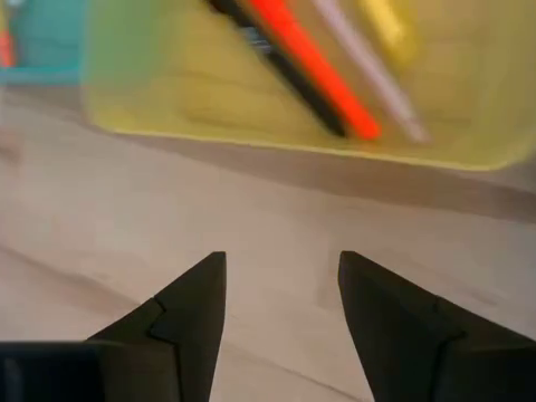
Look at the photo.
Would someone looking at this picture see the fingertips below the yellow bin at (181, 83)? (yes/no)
Yes.
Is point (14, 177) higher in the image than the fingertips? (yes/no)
Yes.
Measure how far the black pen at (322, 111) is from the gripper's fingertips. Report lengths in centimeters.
11.6 cm.
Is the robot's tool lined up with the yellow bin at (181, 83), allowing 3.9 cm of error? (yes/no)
No.
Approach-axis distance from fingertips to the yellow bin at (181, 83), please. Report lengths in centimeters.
14.6 cm.
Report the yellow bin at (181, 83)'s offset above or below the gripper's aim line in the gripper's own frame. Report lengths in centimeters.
Up: 4.6 cm.
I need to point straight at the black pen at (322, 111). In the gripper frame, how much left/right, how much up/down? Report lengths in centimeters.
Right: 2.6 cm / up: 3.3 cm.
